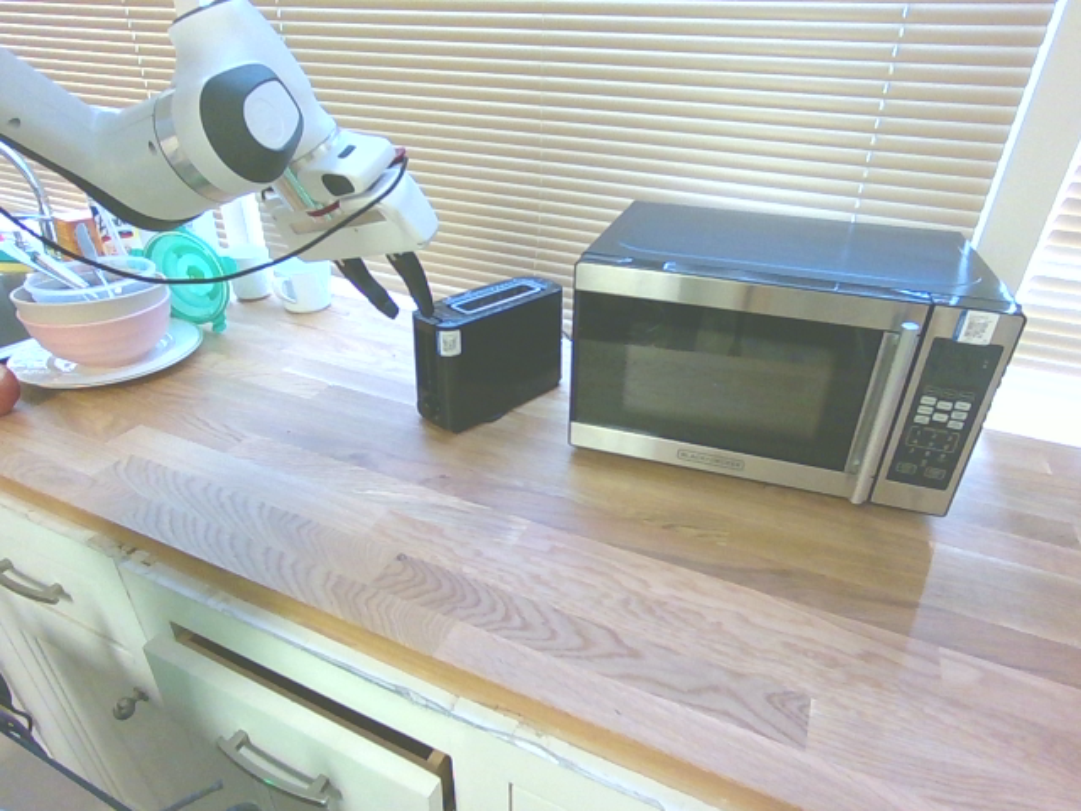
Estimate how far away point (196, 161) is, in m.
0.518
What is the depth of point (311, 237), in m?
0.724
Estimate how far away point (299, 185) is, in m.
0.628
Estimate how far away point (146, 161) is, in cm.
52.6
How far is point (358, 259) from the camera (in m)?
0.756
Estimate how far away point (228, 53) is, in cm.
53.1
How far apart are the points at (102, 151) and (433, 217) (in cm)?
27.7
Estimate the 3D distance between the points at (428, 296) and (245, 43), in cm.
29.1
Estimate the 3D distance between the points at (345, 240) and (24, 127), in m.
0.282
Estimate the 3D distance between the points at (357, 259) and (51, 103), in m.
0.308
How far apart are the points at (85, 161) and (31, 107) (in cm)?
5.1
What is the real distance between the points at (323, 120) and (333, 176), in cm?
5.6
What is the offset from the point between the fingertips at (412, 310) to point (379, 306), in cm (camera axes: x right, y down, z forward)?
-4.0, -0.4, 0.1
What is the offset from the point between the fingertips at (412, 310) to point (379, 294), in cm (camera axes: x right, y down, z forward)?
-3.9, -1.7, -0.4
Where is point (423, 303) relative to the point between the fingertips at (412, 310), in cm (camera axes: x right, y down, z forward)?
1.9, -0.2, -3.9
